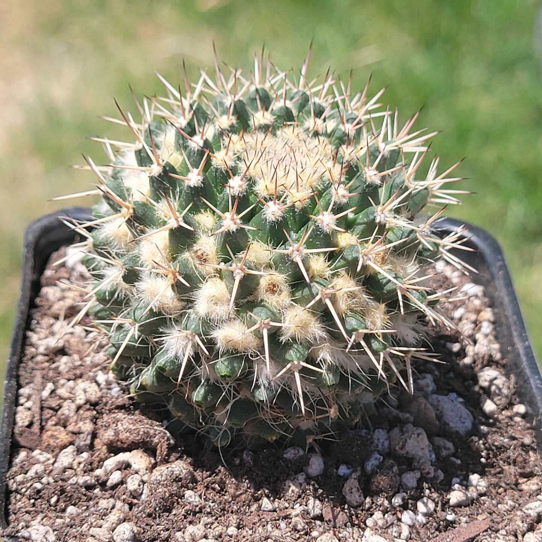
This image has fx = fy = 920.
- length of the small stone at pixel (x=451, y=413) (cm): 1.1
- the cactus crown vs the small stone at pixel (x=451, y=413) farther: small stone
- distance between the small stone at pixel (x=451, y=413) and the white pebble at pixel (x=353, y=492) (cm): 2.9
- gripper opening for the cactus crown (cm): 6.7
